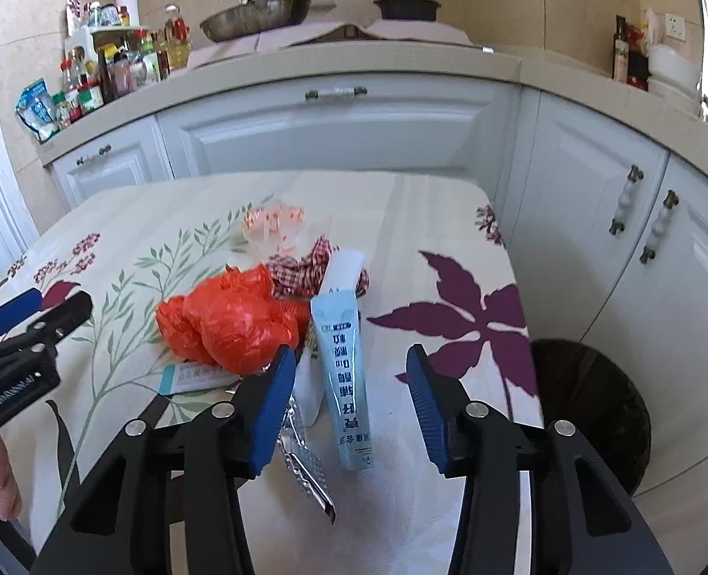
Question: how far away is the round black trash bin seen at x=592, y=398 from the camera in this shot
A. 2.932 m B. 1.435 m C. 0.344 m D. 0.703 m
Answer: C. 0.344 m

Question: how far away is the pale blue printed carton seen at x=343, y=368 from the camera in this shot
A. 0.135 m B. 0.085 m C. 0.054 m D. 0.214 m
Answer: A. 0.135 m

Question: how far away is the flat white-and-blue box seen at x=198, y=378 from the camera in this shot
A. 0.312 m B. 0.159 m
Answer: B. 0.159 m

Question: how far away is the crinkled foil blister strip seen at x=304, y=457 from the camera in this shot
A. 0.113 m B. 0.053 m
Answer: A. 0.113 m

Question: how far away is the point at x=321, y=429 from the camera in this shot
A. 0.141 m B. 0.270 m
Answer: A. 0.141 m

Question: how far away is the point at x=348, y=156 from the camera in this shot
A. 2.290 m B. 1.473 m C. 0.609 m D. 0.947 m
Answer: C. 0.609 m

